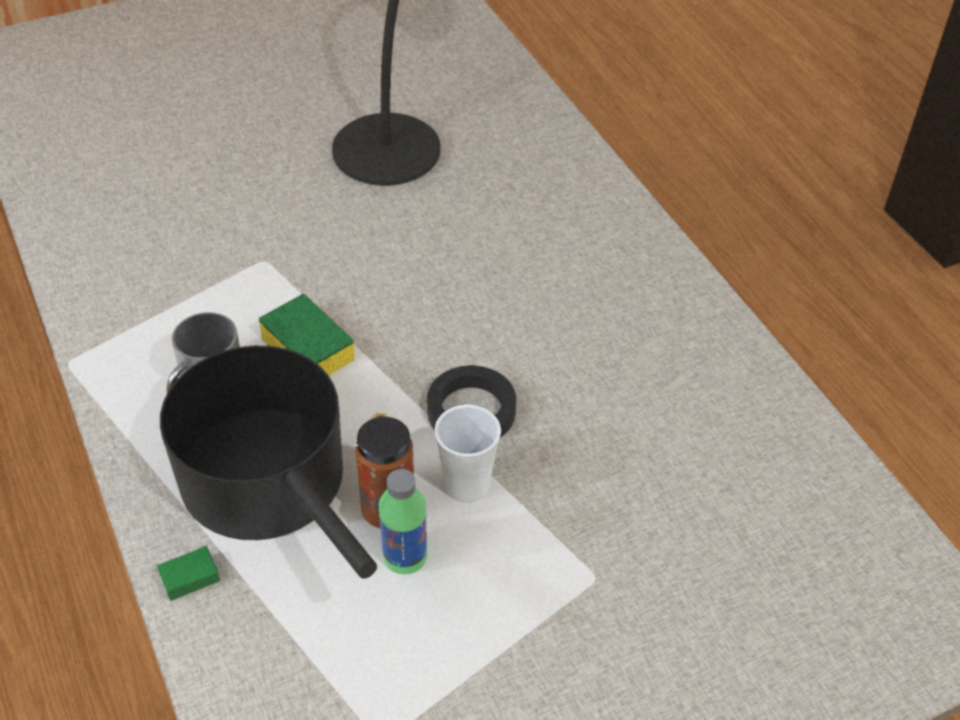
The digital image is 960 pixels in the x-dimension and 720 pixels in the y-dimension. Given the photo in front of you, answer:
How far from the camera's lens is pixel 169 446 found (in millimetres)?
1424

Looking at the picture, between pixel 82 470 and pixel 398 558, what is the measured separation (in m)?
1.27

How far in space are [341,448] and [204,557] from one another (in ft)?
0.65

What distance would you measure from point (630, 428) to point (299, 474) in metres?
0.43

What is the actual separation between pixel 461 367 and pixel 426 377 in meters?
0.05

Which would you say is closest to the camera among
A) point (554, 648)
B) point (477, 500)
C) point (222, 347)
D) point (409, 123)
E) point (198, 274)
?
point (554, 648)

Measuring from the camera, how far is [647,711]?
1.29m

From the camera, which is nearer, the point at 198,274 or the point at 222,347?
the point at 222,347

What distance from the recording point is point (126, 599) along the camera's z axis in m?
2.26

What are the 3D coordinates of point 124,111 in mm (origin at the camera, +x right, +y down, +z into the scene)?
(-555, -388, 1957)

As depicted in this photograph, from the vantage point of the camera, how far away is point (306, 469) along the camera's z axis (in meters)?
1.37

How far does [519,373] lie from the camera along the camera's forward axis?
5.263 feet

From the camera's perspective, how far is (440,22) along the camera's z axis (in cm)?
213.6

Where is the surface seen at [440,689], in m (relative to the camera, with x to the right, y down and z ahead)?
(-0.041, 0.343, 1.307)

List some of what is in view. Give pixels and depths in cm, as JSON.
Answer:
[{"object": "cup", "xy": [467, 438], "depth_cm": 146.3}, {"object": "pot", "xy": [257, 438], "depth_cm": 152.1}]

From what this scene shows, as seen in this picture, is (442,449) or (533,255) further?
(533,255)

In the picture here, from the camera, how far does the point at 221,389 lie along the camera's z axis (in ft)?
4.93

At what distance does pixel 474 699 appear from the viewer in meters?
1.30
